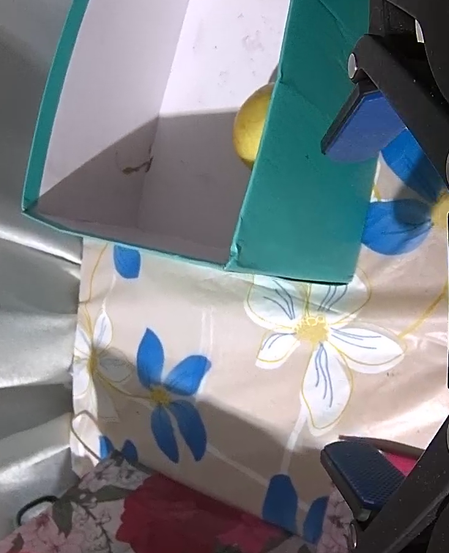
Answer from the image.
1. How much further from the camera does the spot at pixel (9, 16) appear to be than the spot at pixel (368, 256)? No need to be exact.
approximately 5 inches
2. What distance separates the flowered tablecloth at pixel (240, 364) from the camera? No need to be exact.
approximately 12 inches
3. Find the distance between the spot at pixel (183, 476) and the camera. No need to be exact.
approximately 13 inches
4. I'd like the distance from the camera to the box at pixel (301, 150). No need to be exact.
approximately 7 inches
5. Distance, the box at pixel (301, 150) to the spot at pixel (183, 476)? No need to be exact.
approximately 10 inches
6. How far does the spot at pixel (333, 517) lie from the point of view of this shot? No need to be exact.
approximately 10 inches
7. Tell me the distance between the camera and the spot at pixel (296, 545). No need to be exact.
approximately 10 inches
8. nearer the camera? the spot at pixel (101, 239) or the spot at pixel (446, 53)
the spot at pixel (446, 53)
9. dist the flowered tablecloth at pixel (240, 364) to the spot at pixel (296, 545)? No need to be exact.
approximately 5 inches
